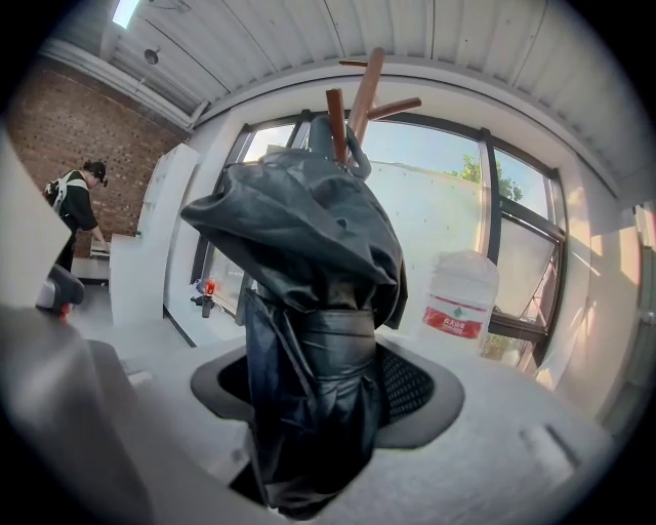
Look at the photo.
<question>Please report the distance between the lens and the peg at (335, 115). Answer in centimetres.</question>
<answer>12.9 cm</answer>
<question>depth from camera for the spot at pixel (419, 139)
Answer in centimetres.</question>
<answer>97.8 cm</answer>
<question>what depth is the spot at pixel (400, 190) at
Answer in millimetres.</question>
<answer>996 mm</answer>
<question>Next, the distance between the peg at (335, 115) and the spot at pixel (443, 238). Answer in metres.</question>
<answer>1.085 m</answer>
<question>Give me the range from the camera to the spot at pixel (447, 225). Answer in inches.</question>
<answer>34.6 in</answer>
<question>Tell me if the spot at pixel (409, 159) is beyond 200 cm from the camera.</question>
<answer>No</answer>
